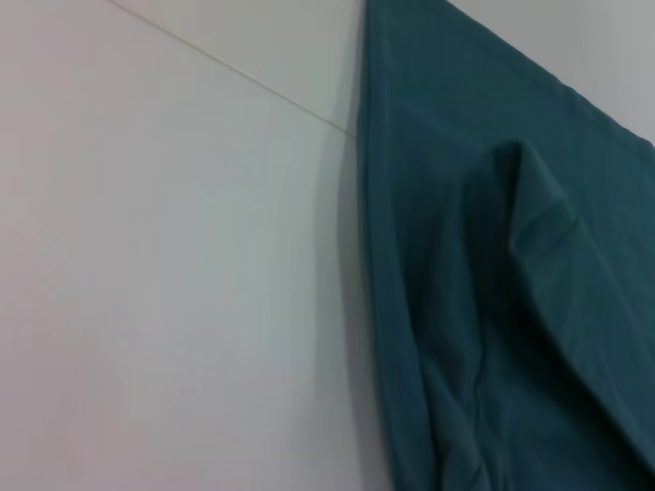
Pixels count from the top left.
Which object lies further away from the lens, pixel (x=570, y=296) or pixel (x=252, y=404)?
Answer:
pixel (x=570, y=296)
What's the depth to the shirt at (x=532, y=308), in mm?
Answer:
about 298 mm
I'm trying to figure out how much farther back pixel (x=614, y=157) is than pixel (x=161, y=178). Any idea, in mm?
Answer:
about 237 mm
Compute the depth of pixel (x=480, y=298) in camera coordinates. [mm]
Answer:
about 296 mm
What distance separates pixel (x=425, y=34) from the camera, in mm?
Answer:
about 406 mm
Depth reading at pixel (x=148, y=308), in mm?
Answer:
about 207 mm
What's the 3D distance the shirt at (x=532, y=308) to pixel (x=425, y=34), in mm?
Answer:
about 203 mm
